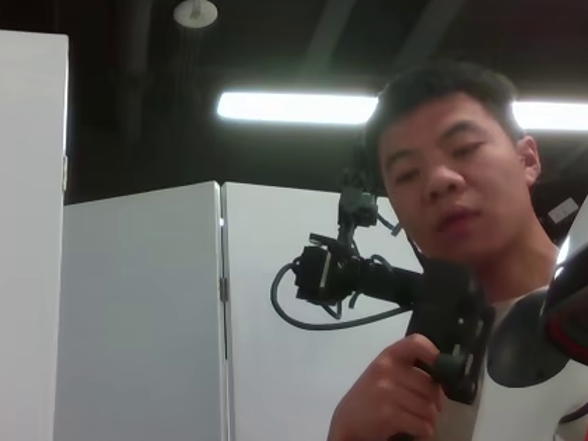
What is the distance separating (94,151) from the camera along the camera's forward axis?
5.833m

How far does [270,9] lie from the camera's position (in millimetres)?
4337

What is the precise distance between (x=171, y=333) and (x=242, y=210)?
0.884 ft

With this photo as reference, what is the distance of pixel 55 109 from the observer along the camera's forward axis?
0.982 meters

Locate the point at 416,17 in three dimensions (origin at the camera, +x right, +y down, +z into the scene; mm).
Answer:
(621, -1038, 4420)

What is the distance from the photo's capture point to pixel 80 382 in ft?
5.105

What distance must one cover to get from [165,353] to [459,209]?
2.545 feet

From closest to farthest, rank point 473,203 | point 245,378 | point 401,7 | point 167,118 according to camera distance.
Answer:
point 473,203 < point 245,378 < point 401,7 < point 167,118

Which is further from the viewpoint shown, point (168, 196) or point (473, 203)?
point (168, 196)

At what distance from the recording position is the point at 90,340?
1577mm

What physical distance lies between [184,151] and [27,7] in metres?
1.877

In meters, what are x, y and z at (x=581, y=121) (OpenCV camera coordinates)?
(1.566, -0.546, 4.832)

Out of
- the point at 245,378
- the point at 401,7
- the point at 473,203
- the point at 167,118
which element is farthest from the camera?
the point at 167,118

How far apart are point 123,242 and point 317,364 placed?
43.2 cm

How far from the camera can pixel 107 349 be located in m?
1.566

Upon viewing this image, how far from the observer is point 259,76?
5148mm

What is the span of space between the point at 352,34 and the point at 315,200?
10.190ft

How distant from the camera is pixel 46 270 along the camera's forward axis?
918 mm

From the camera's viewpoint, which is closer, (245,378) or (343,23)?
(245,378)

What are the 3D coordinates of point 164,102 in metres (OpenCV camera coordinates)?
(-0.837, -0.763, 5.467)

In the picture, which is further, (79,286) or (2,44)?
(79,286)

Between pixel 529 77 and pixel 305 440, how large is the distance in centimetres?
402.9

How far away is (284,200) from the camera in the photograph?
165.5cm
